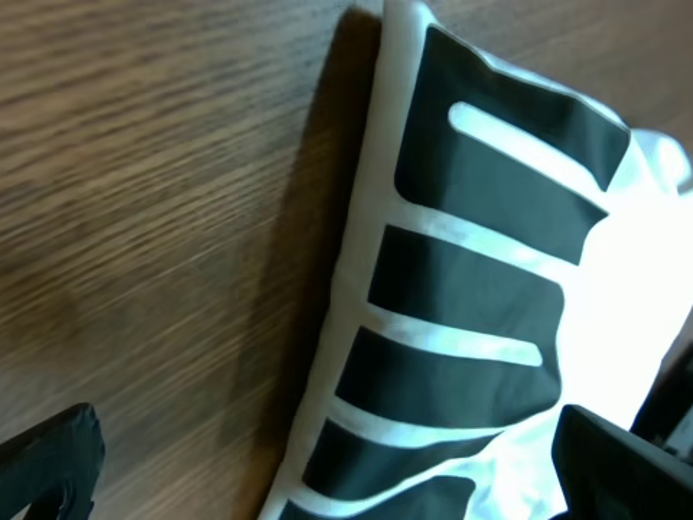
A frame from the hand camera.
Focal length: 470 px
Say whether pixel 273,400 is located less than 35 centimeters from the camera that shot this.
Yes

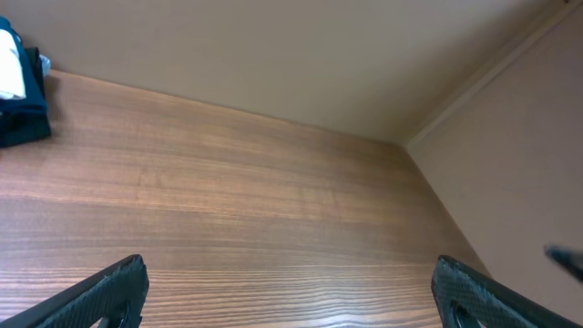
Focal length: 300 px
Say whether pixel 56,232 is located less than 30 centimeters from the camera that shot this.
No

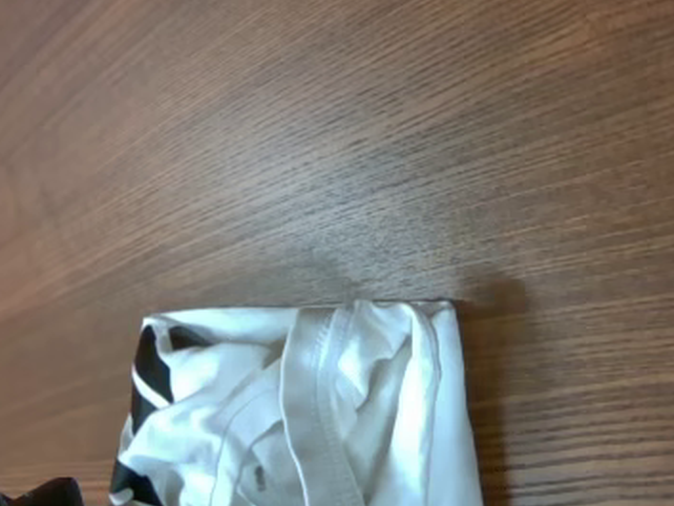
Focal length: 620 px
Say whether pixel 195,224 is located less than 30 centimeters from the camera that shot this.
No

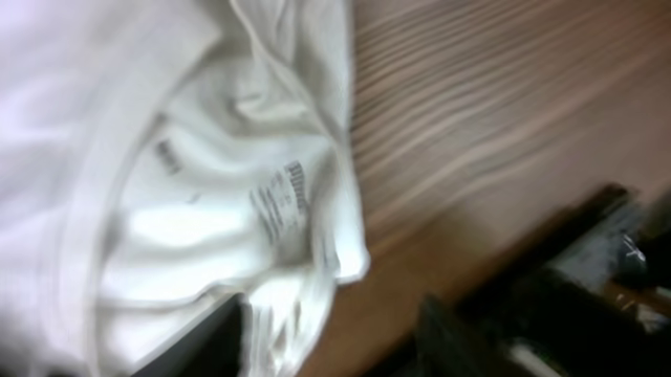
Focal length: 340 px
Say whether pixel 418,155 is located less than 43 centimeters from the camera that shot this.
Yes

